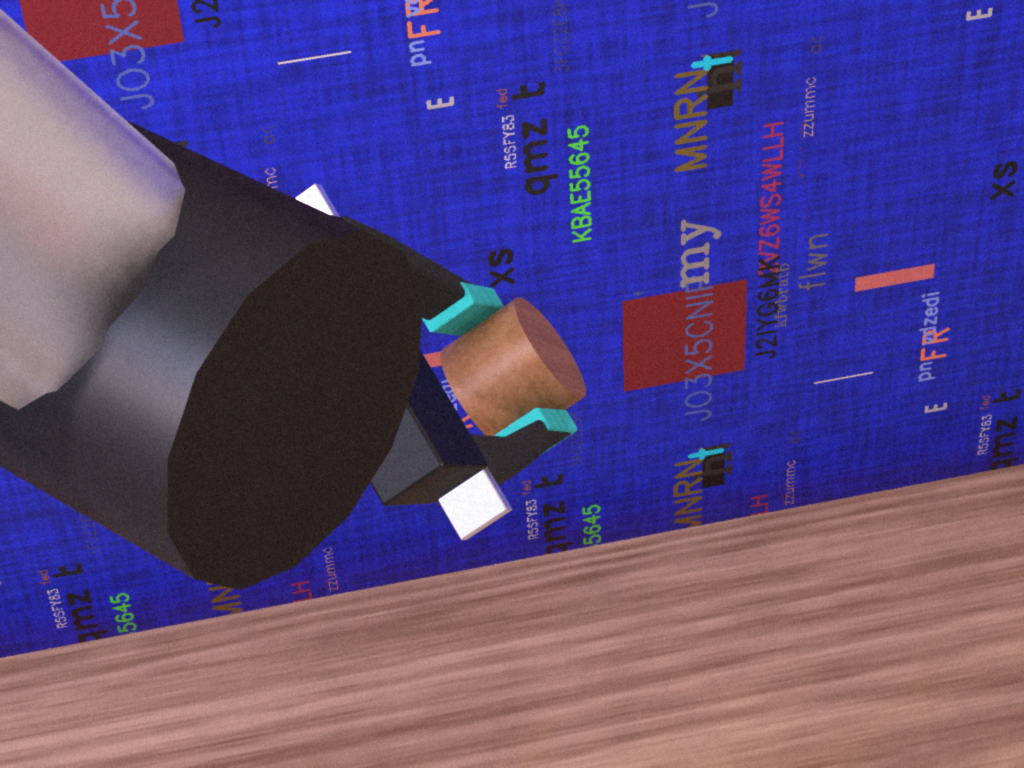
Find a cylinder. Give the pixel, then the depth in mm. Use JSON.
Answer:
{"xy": [511, 368], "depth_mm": 880}

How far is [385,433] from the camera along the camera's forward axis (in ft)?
2.085

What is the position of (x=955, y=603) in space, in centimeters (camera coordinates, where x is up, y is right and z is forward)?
(-11.5, 23.3, 121.0)

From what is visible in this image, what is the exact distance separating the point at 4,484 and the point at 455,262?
0.842 feet

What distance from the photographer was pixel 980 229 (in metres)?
1.188

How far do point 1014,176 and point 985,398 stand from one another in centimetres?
15.6

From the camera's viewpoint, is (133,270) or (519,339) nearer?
(133,270)

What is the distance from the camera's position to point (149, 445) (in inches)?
22.01

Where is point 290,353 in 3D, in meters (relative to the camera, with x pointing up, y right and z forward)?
(0.008, -0.056, 0.582)

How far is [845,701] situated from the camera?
1167 millimetres

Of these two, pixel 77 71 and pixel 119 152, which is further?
pixel 77 71

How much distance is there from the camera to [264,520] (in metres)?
0.603

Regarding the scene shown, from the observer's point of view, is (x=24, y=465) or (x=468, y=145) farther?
(x=468, y=145)

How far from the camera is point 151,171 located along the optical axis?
1.885ft

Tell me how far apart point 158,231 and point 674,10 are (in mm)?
528

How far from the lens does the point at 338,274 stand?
585 millimetres

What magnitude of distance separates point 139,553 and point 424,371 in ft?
1.615

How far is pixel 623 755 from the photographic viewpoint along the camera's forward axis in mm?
1149
